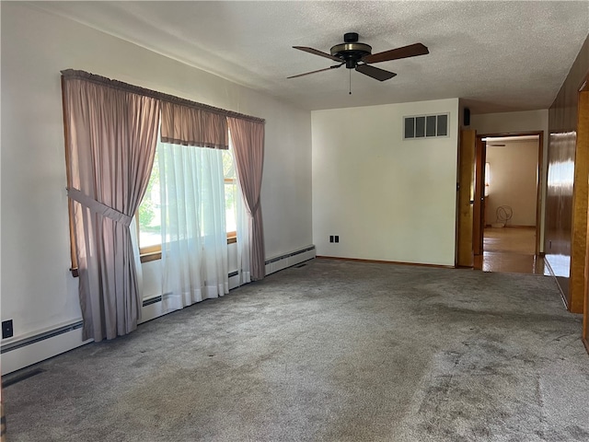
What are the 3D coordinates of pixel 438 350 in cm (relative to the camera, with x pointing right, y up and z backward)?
(109, -98, -321)

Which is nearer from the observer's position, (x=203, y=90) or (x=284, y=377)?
(x=284, y=377)

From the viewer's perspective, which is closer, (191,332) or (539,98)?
(191,332)

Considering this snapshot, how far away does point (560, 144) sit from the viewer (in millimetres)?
5121

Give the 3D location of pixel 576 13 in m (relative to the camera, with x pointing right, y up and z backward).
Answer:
(2.09, 1.54, -3.12)

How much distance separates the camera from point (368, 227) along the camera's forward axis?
6.96 m

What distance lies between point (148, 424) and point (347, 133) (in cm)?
557

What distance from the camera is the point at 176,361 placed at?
309cm

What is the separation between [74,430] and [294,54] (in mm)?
3439

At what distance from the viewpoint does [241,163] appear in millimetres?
5129

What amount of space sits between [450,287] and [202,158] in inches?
130

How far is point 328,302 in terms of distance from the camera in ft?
14.9

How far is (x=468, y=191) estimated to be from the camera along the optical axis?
6.45 meters

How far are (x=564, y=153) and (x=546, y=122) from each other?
9.31 ft

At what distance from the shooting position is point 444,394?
8.38ft

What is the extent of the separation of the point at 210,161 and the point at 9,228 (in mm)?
2127

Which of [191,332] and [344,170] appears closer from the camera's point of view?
[191,332]

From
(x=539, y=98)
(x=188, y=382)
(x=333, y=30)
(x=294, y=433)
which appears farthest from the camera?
(x=539, y=98)

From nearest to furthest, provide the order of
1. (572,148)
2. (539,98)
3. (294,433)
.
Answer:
1. (294,433)
2. (572,148)
3. (539,98)

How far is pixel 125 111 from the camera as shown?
3607 mm

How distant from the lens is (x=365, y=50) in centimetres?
363

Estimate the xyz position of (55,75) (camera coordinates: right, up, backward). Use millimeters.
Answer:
(-1807, 1104, -3193)

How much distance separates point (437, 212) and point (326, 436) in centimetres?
492
